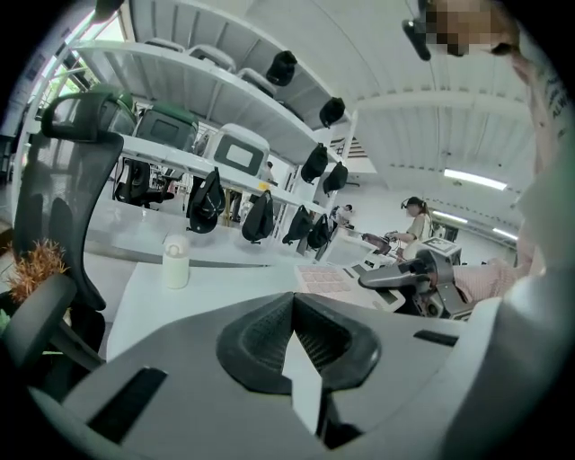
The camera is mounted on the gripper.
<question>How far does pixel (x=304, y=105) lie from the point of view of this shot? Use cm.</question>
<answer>Estimated at 93.1 cm.</answer>
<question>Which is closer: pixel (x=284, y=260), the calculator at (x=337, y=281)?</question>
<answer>the calculator at (x=337, y=281)</answer>
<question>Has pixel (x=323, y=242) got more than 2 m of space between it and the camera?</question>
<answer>Nope.</answer>
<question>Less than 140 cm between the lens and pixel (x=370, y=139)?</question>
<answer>Nope.</answer>
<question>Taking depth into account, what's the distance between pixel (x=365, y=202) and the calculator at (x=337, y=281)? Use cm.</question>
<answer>They're about 479.3 cm apart.</answer>
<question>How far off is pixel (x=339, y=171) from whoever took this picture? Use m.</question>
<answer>That's 0.907 m.</answer>
